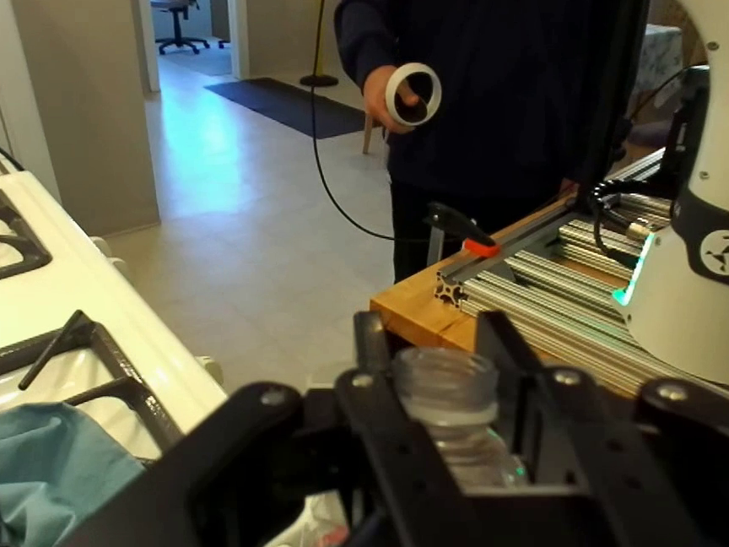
Please report the distance between the lens and the spot at column 48, row 414.
1) 0.80 metres
2) 0.20 metres
3) 0.10 metres
4) 0.40 metres
Answer: 4
I need to know which of the spot at column 215, row 235 and the spot at column 525, row 430 is farther from the camera.
1) the spot at column 525, row 430
2) the spot at column 215, row 235
Answer: 2
Calculate the distance from the spot at column 48, row 414 to the spot at column 317, row 259.
1) 2.29 metres
2) 4.18 metres
Answer: 1
I need to know which is nearer the camera, the spot at column 130, row 226 or the spot at column 257, row 95.
1) the spot at column 130, row 226
2) the spot at column 257, row 95
Answer: 1
At what distance from the camera does the spot at column 317, row 259 appear?
1) 2.69 metres
2) 12.20 metres
3) 7.37 metres
4) 4.45 metres
Answer: 1
Where along the depth axis is the spot at column 246, row 347, counting from the camera?
1) 2.11 metres
2) 4.31 metres
Answer: 1
Estimate the true distance between the spot at column 130, row 226 and the spot at column 525, row 430.
1) 6.25 metres
2) 2.84 metres
3) 1.92 metres
4) 4.22 metres
Answer: 2
Distance between the spot at column 246, row 347 and the spot at column 215, row 235 please
1) 3.21 metres
2) 0.91 metres
3) 1.38 metres
4) 2.10 metres
Answer: 2
